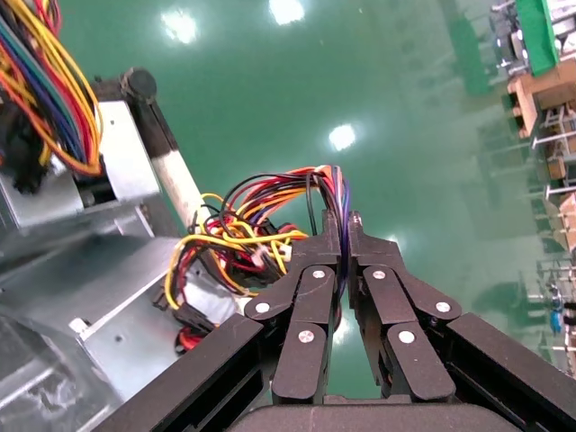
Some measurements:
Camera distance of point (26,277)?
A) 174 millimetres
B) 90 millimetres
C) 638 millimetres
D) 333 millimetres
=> D
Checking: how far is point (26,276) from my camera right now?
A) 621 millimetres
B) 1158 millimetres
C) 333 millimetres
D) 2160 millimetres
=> C
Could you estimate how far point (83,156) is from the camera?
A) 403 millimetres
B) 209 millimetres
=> B
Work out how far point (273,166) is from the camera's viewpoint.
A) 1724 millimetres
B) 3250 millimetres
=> A
